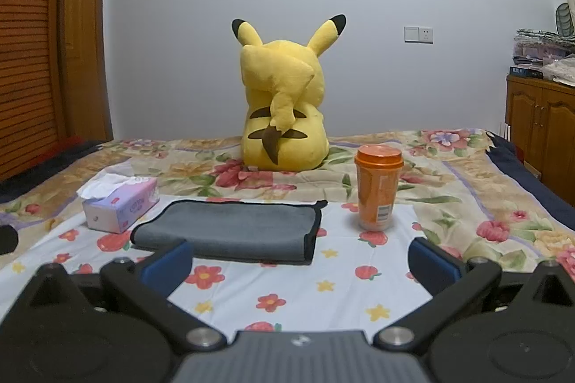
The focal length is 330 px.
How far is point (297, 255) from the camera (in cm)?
45.3
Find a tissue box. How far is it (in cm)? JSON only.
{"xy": [114, 214], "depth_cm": 51.2}
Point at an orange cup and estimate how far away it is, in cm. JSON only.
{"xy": [380, 164], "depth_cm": 50.2}
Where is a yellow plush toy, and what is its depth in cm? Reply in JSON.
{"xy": [281, 74], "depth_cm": 79.5}
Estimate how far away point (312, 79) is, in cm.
87.7
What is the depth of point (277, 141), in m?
0.83
